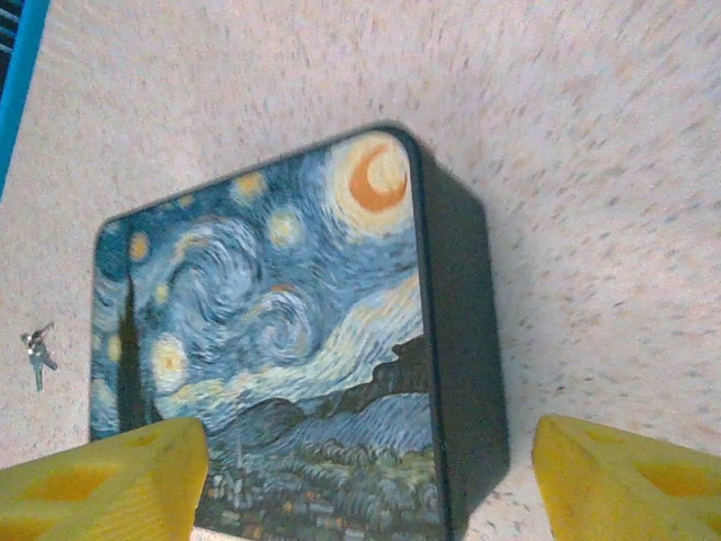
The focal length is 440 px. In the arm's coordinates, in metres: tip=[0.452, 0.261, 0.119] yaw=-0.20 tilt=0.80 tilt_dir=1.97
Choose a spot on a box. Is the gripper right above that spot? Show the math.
Box: pixel (299, 303)
Where the gripper would land: (422, 421)
Offset right in the image ≈ -0.042 m
Offset up in the image ≈ 0.034 m
Image right, in the arm's axes = (cos(yaw), sin(yaw)) = (cos(-0.20), sin(-0.20)) = (0.980, -0.199)
Image up, in the arm's axes = (-sin(yaw), cos(yaw)) = (0.199, 0.980)
Move = offset right × image right + offset up × image up = -0.042 × (0.980, -0.199) + 0.034 × (0.199, 0.980) = (-0.034, 0.042) m
Target = tip + move = (0.452, 0.261) + (-0.034, 0.042) = (0.418, 0.303) m
Length of the move = √((-0.034)² + 0.042²) = 0.054 m
Lined up (within 0.02 m)? 0.054 ≥ 0.02, so no
